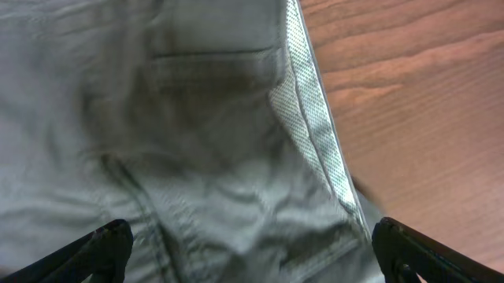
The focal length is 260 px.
side shift to align with the grey cloth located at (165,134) (mm; count right as positive) = -62
the grey cloth distance along gripper axis (mm) = 94
